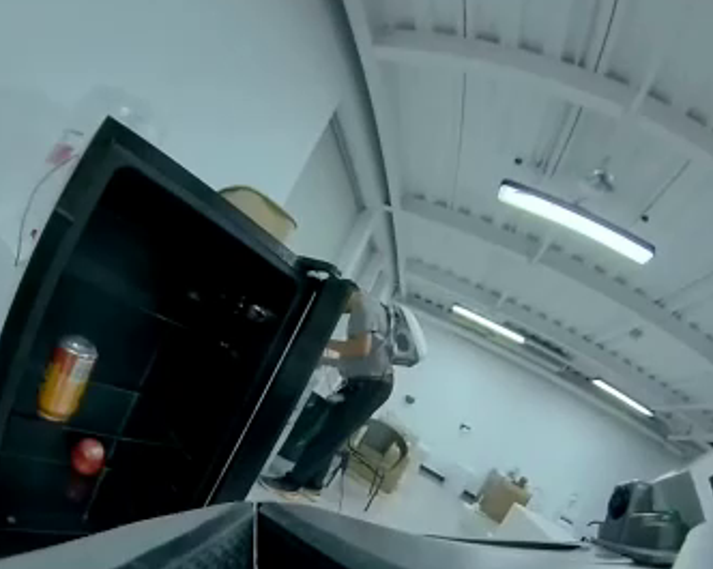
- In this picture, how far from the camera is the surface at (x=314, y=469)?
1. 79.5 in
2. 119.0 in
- 1
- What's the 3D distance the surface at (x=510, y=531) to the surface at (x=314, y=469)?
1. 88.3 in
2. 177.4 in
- 1
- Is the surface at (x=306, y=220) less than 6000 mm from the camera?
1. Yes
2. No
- 1
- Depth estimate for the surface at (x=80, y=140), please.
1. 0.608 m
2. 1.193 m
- 1
